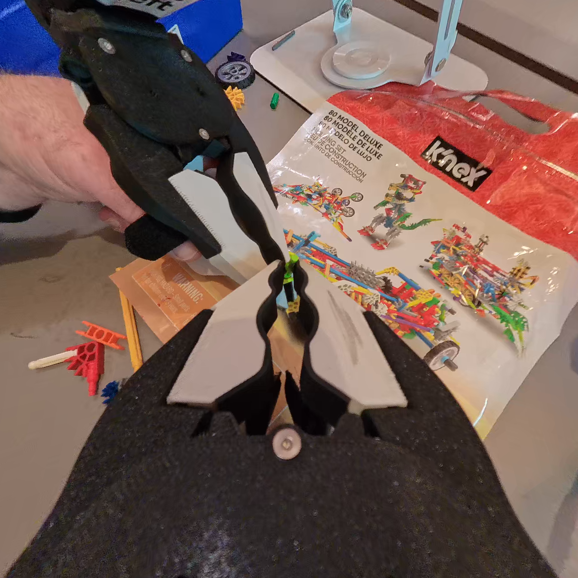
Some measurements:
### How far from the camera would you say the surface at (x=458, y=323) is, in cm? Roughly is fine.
about 16 centimetres

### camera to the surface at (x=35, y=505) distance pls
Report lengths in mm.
about 143 millimetres

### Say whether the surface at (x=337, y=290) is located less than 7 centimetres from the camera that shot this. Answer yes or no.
no

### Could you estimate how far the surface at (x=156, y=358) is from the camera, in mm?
about 75 millimetres

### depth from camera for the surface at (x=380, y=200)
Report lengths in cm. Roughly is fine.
about 20 centimetres

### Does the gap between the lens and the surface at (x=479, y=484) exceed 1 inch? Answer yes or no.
yes

